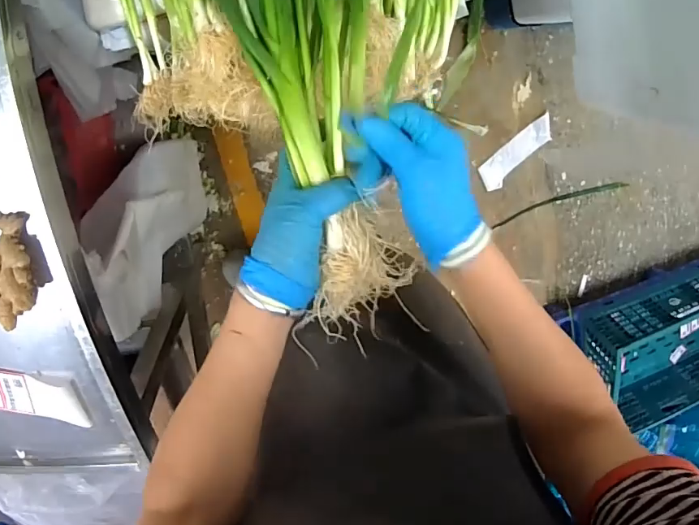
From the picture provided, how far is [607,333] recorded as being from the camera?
130.0 cm

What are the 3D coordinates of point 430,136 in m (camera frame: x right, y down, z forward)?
(0.063, -0.096, 0.370)

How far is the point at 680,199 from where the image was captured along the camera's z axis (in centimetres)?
147.1

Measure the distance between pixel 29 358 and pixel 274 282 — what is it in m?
0.397

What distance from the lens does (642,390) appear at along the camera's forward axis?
1497 millimetres

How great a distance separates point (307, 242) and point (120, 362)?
34.6 cm

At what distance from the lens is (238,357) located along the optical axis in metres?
0.383

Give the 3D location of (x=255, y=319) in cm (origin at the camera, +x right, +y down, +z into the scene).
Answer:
(-7.5, 4.6, 39.3)

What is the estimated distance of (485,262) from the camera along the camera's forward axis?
39.2 cm

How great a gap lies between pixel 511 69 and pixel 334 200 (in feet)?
3.557

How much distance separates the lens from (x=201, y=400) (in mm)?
374

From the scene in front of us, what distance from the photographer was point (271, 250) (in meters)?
0.392

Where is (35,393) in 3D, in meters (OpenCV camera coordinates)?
(-0.414, 0.181, 0.554)

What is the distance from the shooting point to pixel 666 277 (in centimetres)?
144.3

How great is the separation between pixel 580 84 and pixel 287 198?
1.677 ft

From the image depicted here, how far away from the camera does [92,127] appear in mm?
969
